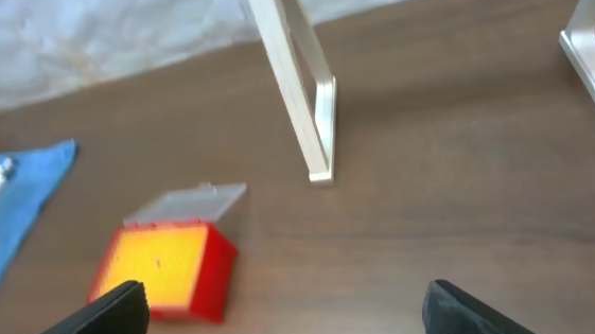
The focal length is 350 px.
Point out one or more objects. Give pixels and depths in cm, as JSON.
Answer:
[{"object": "tip box", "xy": [164, 266], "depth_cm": 32.0}]

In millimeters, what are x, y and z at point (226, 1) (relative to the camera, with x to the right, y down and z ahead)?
(-120, -278, 585)

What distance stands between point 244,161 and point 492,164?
0.283 metres

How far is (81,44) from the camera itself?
2.222 ft

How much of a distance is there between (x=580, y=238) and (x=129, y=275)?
0.394 m

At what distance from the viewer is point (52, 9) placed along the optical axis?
62.6 centimetres

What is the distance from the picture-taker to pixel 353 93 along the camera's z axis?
0.465m

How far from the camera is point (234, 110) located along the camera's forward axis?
528mm

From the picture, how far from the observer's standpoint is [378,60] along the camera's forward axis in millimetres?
488

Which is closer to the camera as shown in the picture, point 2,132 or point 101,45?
point 101,45

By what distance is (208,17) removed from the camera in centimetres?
61.0

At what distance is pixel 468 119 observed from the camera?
0.384m

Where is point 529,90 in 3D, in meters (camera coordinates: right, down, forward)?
(0.247, -0.081, 0.379)

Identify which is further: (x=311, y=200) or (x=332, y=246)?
(x=311, y=200)

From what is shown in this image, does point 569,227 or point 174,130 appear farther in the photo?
point 174,130

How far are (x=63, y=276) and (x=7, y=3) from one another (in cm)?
53.3

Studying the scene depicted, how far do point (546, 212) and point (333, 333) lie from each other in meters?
0.209

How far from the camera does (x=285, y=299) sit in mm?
326
